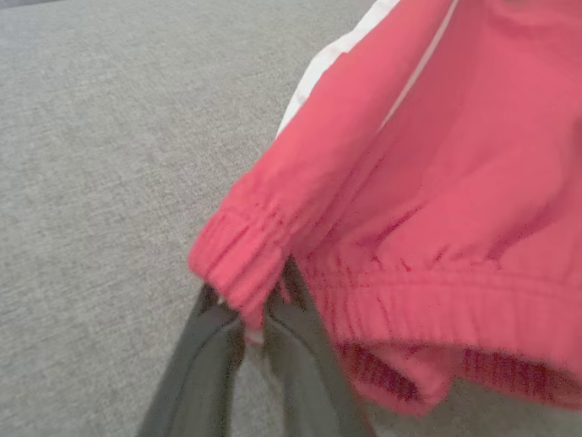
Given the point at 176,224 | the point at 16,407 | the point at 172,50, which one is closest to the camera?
the point at 16,407

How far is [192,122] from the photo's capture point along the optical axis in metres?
0.17

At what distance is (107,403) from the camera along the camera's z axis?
4.09 inches

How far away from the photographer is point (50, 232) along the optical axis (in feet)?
0.42

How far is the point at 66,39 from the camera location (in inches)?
7.94

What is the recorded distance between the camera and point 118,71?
188 millimetres

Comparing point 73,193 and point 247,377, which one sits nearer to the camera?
point 247,377

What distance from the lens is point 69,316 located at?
0.11 m

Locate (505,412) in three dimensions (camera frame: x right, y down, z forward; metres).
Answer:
(0.063, 0.057, 0.127)

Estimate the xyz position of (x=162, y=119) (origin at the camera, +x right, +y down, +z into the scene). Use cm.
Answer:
(-5.4, -4.2, 17.0)

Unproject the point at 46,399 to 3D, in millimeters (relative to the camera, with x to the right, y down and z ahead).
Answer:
(-63, 47, 101)

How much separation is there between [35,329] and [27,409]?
0.071 feet

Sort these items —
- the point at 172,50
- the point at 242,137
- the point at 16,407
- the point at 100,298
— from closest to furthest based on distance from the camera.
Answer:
the point at 16,407
the point at 100,298
the point at 242,137
the point at 172,50

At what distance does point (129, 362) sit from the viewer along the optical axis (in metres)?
0.11

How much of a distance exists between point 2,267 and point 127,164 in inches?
2.17

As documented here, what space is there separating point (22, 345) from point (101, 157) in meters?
0.07

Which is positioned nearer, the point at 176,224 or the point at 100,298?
the point at 100,298

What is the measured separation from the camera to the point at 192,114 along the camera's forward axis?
0.574 ft

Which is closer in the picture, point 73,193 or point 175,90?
point 73,193

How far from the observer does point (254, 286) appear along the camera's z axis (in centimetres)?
8.2

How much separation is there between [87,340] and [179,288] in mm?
30
